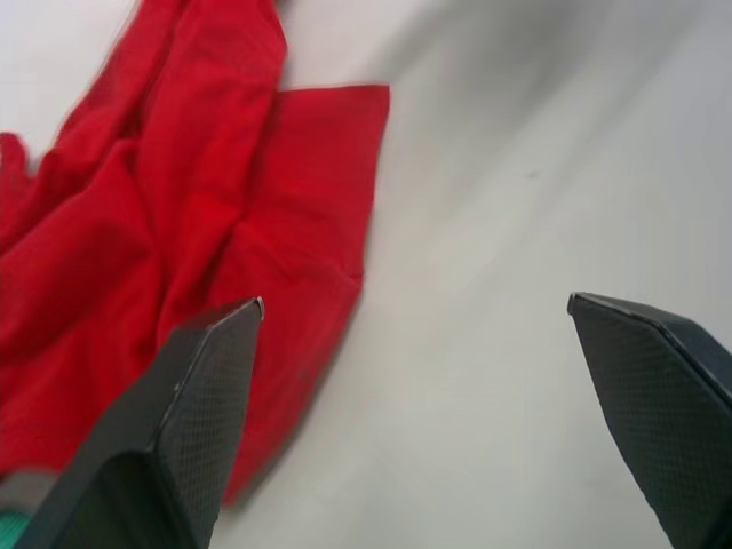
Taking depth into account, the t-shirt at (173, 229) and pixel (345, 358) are 11.7 centimeters apart.
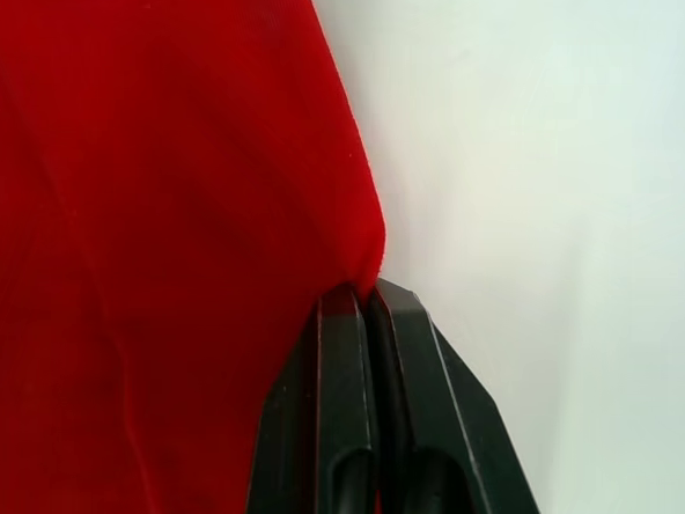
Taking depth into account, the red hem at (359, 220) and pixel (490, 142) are 3.8 centimeters apart.
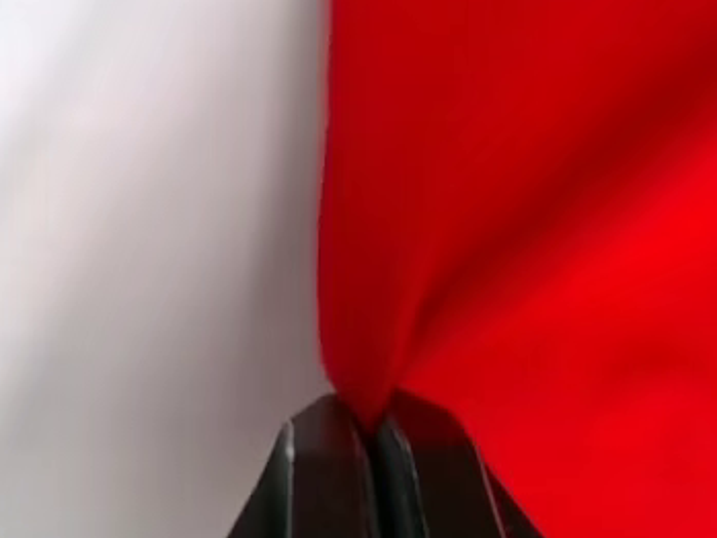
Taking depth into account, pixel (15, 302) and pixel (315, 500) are 7.5 centimeters apart.
